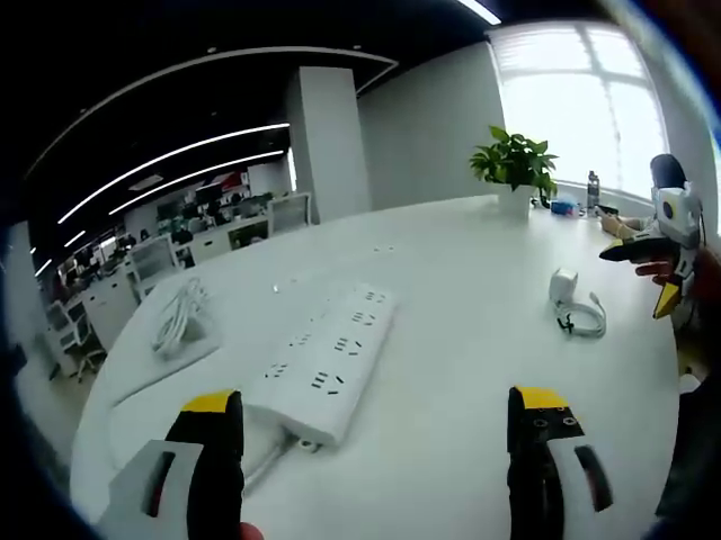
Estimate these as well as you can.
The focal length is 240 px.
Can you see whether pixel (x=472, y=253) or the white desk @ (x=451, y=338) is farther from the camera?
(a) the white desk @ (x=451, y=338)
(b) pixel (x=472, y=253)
b
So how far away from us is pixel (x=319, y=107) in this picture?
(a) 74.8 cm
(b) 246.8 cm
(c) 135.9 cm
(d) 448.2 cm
b
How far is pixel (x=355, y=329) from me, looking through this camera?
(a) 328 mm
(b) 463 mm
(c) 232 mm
c
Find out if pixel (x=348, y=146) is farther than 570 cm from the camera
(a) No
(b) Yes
a
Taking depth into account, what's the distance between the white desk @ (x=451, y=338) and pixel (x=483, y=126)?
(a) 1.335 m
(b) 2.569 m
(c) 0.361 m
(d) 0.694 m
b
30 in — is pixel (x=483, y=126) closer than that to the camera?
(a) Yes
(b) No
b
